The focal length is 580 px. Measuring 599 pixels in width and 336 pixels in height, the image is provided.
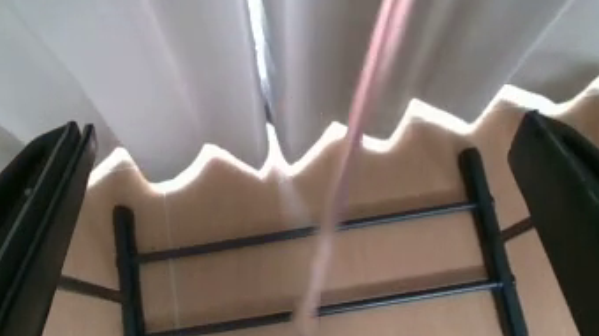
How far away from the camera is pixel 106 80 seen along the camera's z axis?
0.787 metres

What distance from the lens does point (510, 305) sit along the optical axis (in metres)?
1.163

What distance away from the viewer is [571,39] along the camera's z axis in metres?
1.043

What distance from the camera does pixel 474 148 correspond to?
4.157 feet

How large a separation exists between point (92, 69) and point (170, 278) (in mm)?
587

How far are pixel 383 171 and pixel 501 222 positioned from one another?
0.872ft

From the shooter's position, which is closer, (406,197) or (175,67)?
(175,67)

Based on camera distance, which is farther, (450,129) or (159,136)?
(450,129)

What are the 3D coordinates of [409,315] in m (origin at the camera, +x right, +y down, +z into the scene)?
(0.220, 0.299, 1.184)

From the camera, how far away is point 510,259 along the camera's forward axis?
1212 mm

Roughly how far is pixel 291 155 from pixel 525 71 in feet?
1.660

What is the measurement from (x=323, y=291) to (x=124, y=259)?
421 mm

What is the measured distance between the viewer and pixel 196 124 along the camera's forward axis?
3.702ft

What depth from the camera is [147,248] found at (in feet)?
4.012

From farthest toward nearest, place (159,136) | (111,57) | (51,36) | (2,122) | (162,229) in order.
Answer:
(162,229) > (159,136) > (2,122) > (111,57) > (51,36)

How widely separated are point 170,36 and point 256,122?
0.264 m

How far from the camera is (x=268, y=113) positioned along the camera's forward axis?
3.265 feet

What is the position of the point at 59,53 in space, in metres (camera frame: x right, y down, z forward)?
(-0.297, -0.141, 0.687)

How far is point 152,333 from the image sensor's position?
1.158m

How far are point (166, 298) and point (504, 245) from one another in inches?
27.91

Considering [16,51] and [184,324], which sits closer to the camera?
[16,51]

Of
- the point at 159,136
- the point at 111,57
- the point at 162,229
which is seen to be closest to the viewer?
the point at 111,57

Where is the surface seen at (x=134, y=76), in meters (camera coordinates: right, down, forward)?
(-0.242, -0.135, 0.828)
